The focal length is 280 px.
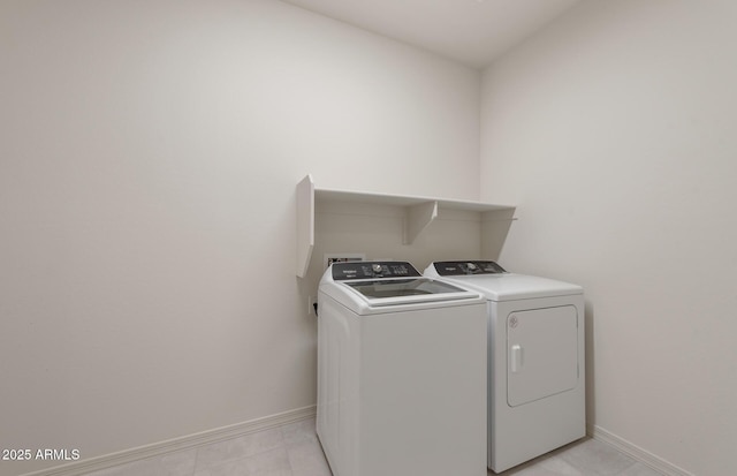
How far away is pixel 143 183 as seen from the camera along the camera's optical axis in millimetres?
1444

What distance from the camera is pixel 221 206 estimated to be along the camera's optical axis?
160cm

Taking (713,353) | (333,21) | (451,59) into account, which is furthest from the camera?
(451,59)

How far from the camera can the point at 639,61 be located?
4.76 feet

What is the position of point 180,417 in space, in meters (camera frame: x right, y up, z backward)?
(-1.01, -0.96, -1.49)

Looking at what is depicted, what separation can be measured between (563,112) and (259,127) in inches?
76.5

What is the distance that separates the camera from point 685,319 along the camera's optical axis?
1.28 metres

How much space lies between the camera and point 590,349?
5.37ft

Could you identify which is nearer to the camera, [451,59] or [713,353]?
[713,353]

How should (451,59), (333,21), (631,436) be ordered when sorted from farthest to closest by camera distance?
(451,59) → (333,21) → (631,436)

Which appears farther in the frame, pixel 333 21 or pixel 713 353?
pixel 333 21

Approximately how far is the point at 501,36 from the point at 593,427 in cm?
262

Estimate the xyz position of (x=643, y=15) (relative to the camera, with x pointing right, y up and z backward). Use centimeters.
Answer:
(143, 115, -144)

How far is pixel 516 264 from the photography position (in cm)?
212

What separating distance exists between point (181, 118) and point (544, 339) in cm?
227

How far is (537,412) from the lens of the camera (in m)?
1.41

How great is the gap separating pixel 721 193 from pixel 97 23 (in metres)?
2.99

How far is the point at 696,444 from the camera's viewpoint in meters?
1.24

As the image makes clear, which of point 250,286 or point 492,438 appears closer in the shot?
point 492,438

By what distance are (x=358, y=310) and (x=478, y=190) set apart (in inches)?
73.5

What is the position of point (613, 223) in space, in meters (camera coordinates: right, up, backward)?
(1.36, 0.08, -1.54)

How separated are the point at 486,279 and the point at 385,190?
0.92 metres

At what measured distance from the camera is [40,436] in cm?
127
